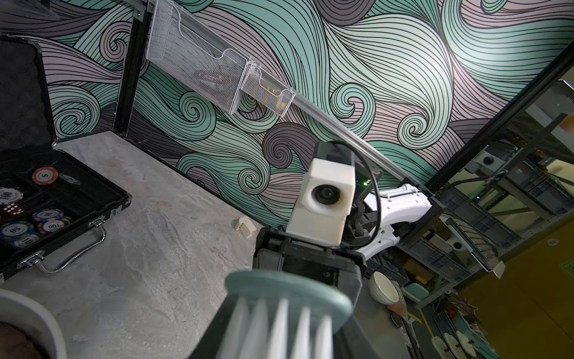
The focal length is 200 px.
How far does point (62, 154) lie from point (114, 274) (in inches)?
12.80

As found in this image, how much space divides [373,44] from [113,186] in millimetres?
775

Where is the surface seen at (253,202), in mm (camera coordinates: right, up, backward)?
(-125, -81, -824)

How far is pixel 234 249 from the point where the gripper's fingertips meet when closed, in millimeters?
552

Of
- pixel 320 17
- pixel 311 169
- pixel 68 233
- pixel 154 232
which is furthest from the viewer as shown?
pixel 320 17

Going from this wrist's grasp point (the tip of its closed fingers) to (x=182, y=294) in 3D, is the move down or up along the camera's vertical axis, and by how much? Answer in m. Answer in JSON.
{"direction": "down", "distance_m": 0.181}

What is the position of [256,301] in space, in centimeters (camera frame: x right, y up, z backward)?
(-0.9, -3.8, -6.9)

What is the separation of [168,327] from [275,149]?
21.24 inches

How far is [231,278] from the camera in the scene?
0.236 ft

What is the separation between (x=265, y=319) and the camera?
0.065 m

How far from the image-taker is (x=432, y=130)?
0.634m

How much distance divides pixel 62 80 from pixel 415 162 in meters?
1.035

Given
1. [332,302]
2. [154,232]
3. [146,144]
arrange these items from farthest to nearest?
[146,144], [154,232], [332,302]

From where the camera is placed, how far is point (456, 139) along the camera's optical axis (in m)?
0.636

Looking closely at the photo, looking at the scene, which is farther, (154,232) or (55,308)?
(154,232)

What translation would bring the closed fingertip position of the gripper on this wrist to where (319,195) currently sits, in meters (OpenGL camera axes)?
(0.028, 0.041, -0.061)

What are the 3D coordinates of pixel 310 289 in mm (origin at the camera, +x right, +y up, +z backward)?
(9, -33, -66)

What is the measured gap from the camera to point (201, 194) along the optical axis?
0.704 metres

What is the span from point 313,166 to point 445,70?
26.10 inches

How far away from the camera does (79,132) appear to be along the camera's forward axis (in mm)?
604

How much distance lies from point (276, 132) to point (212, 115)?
0.230m

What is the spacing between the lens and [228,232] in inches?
25.31

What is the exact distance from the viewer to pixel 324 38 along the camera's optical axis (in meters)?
0.576

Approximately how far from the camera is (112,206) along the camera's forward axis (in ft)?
1.506

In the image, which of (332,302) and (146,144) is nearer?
(332,302)

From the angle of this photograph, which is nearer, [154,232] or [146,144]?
[154,232]

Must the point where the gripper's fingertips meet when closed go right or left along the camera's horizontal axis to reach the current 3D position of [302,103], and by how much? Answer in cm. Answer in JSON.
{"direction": "right", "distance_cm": 5.8}
